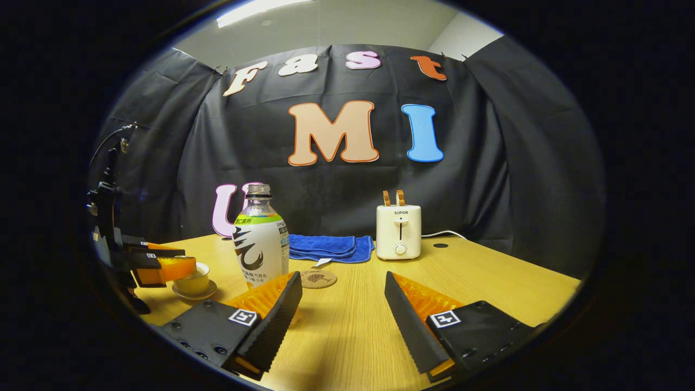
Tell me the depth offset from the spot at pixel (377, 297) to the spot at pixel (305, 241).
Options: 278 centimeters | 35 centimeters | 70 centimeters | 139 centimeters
35 centimeters
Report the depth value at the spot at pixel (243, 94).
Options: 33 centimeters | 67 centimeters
67 centimeters
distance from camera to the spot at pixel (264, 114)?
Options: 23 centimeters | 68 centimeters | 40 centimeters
68 centimeters
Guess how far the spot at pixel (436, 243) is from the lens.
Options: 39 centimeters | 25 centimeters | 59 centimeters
59 centimeters
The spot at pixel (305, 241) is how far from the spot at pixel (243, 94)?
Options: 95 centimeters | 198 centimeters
95 centimeters
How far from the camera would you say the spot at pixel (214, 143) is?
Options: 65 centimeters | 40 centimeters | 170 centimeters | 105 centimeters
65 centimeters
